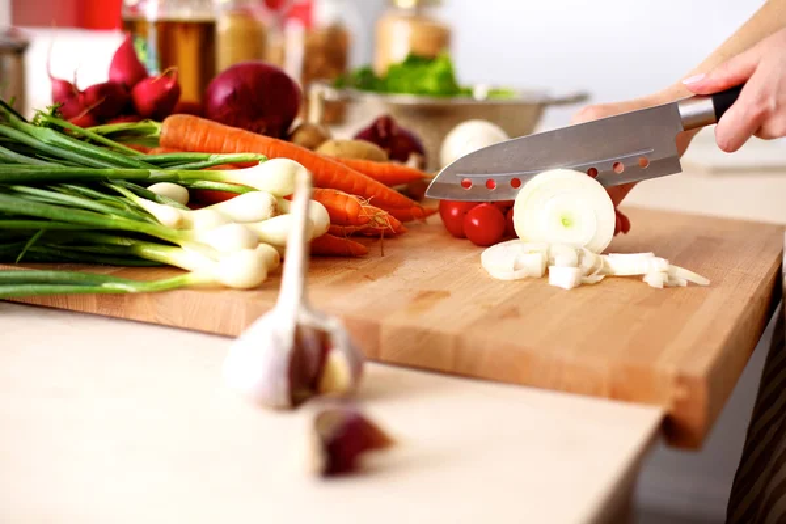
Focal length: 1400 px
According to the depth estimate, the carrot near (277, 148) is 39 inches from the camera.
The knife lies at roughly 37 inches from the camera.
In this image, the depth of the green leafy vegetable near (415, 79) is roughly 58 inches.
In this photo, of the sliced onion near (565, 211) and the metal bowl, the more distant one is the metal bowl.
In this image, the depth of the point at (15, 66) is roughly 52 inches.
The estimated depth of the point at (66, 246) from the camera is 34 inches.
